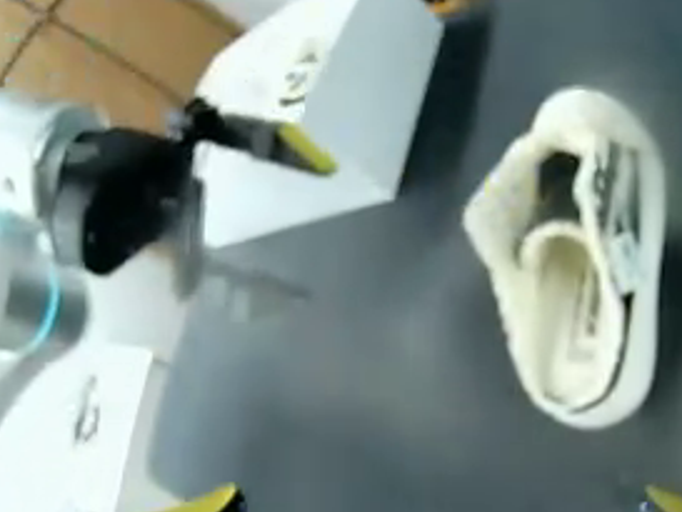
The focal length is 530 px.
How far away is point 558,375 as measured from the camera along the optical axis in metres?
0.297

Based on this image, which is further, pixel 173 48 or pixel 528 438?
pixel 173 48

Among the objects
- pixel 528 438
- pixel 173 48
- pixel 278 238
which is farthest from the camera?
pixel 173 48

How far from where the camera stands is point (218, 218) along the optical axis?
70.4 cm

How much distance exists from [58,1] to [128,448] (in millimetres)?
1273

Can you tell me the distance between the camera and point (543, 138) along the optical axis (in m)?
0.339

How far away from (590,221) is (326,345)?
31.8cm

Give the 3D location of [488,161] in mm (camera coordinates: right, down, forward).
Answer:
(135, -91, 481)

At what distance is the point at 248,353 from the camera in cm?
62.0

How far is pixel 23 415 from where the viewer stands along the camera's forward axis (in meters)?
1.290

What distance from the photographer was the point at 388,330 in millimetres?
471

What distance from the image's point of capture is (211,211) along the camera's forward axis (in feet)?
2.253

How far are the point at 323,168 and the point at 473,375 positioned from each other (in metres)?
0.195

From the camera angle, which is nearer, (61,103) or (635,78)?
(61,103)

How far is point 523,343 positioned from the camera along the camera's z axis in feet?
1.013

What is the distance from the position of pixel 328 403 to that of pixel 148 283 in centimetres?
126.5

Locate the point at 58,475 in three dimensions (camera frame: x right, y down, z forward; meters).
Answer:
(-0.874, 0.606, 1.323)

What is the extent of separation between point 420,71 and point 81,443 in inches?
53.11

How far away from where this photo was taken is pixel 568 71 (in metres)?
0.463

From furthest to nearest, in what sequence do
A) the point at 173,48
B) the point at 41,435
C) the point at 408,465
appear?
the point at 173,48, the point at 41,435, the point at 408,465

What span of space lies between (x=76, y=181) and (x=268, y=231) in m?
0.421

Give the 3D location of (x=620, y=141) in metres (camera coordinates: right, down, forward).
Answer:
(0.188, -0.084, 0.323)

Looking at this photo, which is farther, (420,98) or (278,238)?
(278,238)
